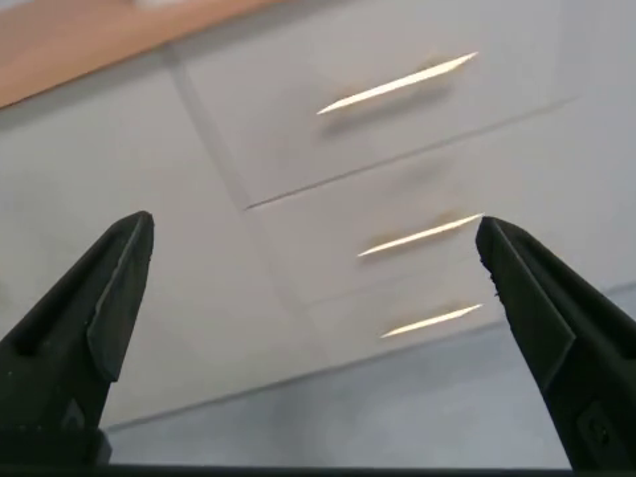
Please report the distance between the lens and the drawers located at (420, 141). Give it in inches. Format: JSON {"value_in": 18.9}
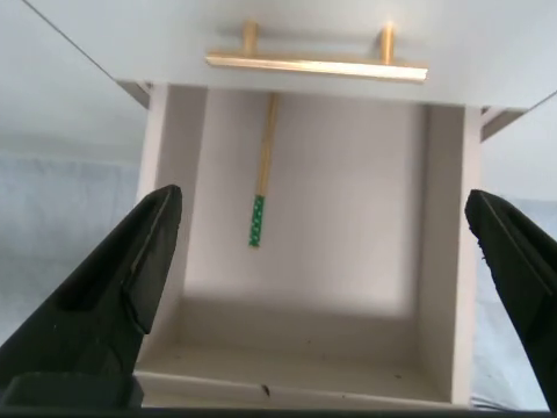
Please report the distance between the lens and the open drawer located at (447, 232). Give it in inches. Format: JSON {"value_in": 16.4}
